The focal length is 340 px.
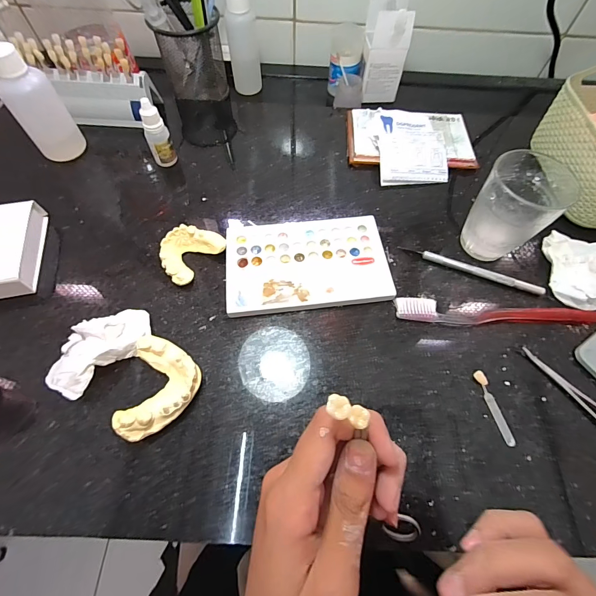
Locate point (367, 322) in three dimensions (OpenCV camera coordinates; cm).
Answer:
(6.4, 2.0, 30.8)

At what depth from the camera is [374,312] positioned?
1.024 ft

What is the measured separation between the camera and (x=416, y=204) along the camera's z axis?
369mm

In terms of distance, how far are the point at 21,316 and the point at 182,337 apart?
14.8 cm

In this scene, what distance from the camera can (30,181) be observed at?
37.3cm

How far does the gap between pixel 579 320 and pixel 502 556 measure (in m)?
0.254

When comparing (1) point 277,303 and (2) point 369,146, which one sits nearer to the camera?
(1) point 277,303

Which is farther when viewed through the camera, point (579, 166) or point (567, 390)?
point (579, 166)

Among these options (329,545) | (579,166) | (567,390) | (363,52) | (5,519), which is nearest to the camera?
(329,545)

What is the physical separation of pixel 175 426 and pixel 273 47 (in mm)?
542

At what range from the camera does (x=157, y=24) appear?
0.375 metres

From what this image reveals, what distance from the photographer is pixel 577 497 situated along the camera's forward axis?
25.3cm

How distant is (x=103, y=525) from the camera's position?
24.4cm

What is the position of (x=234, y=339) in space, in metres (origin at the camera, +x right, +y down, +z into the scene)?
(-0.056, 0.034, 0.300)

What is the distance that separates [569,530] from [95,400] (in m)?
0.360

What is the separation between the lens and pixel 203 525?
0.245 metres

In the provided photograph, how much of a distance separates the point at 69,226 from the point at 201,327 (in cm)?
18.9

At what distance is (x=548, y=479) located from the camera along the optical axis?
258mm

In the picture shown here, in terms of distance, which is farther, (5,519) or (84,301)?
(84,301)

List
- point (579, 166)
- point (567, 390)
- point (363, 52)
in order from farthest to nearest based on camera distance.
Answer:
1. point (363, 52)
2. point (579, 166)
3. point (567, 390)

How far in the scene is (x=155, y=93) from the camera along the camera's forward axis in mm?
414

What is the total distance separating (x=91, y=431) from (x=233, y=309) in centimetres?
13.9

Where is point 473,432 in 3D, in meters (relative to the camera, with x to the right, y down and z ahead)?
(0.137, 0.103, 0.271)
